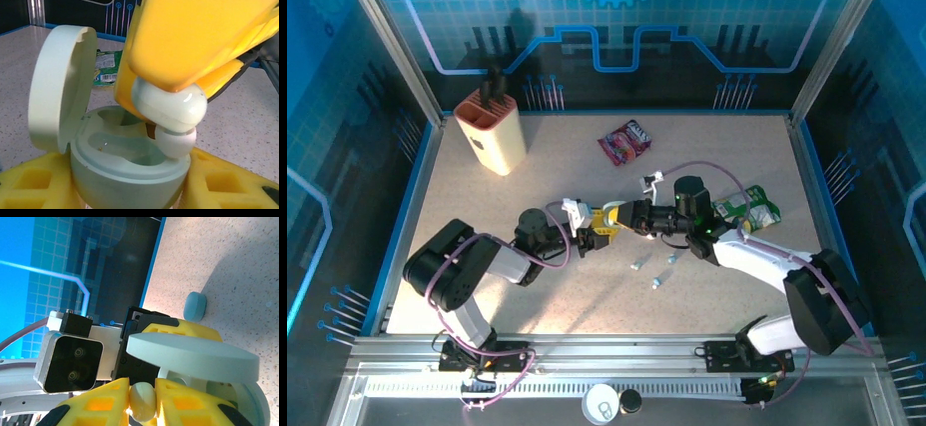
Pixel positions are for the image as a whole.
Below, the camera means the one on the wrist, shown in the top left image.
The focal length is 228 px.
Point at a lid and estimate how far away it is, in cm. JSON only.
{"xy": [61, 90], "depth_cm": 5.3}
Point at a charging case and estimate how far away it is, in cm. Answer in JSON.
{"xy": [126, 174], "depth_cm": 5.8}
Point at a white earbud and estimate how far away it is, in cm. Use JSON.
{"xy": [170, 111], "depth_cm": 5.6}
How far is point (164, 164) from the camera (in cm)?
6.3
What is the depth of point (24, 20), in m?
0.759
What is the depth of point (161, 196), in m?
0.061
